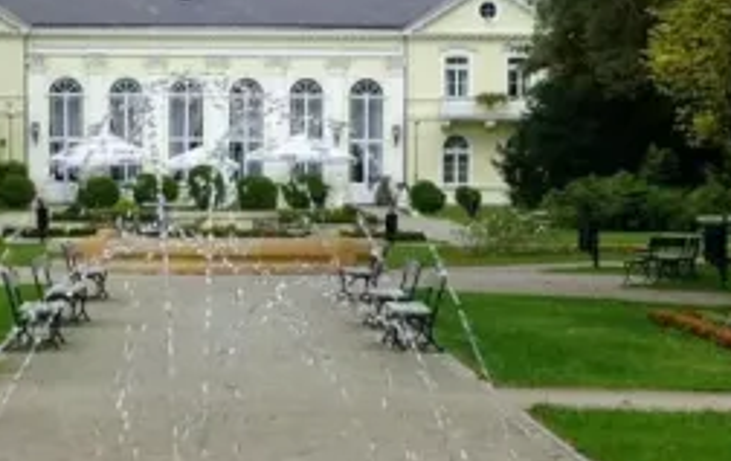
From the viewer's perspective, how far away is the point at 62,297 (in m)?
26.0

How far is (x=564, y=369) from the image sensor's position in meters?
22.1

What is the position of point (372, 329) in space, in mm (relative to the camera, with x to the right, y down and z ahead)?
(78, 1060, 26460)

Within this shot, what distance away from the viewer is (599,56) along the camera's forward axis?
56840 mm

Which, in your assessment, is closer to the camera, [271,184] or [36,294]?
[36,294]

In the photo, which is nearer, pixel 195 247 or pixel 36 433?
pixel 36 433

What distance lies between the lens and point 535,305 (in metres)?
30.3

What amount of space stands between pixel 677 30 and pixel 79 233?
24.9 metres

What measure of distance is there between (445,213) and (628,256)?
37.7 m

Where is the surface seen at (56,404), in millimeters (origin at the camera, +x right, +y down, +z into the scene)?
(-2343, 1318, 18546)

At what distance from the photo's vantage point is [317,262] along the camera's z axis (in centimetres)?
3988

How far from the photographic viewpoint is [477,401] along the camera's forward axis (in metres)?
19.3

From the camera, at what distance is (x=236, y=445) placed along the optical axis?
1627cm

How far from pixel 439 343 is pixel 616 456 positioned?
851 centimetres

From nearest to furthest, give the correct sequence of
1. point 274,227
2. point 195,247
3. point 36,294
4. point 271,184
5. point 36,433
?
point 36,433 < point 36,294 < point 195,247 < point 274,227 < point 271,184

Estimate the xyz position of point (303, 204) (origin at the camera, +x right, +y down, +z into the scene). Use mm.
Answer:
(-1782, -745, 70370)

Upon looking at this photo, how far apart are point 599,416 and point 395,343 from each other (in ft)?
20.5

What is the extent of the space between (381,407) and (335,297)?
13.5 m

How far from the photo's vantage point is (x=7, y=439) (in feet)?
53.4

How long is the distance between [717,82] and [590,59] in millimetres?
28066

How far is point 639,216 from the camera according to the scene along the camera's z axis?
58106 mm

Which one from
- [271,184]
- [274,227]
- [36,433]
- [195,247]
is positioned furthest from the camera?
[271,184]

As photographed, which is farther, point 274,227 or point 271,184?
point 271,184
